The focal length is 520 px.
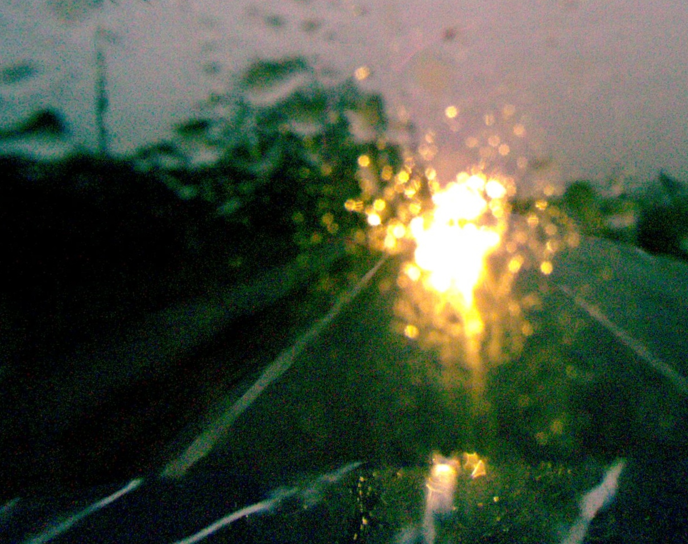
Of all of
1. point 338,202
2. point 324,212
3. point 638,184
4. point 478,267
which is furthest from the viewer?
point 338,202

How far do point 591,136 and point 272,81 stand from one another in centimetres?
3073

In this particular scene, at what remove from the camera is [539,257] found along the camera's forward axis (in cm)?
1292

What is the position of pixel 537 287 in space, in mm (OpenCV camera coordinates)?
(3389, 320, 8828)

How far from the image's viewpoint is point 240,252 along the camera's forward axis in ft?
59.9

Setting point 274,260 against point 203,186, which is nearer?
point 274,260

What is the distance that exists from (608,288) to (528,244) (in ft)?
25.7

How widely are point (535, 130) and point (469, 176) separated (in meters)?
0.49

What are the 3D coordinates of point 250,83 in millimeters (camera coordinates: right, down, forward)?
(-5495, -11117, 31185)

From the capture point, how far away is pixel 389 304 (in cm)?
816

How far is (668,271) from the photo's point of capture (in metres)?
10.6

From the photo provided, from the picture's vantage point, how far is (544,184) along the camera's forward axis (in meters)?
2.20

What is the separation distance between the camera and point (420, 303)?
806 centimetres

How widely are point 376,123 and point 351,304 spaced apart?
4286cm

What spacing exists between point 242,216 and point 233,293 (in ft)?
25.8

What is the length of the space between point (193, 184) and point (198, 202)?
2.00 m

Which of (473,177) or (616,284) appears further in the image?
(616,284)

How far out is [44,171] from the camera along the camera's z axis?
587 inches

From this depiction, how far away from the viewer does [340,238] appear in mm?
24180

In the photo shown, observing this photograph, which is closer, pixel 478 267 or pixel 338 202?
pixel 478 267

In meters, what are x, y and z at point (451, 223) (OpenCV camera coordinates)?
(5.42, -2.34, 25.67)

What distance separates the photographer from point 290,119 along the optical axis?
105 ft

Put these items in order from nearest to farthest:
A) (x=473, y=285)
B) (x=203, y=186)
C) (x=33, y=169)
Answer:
(x=473, y=285) < (x=33, y=169) < (x=203, y=186)
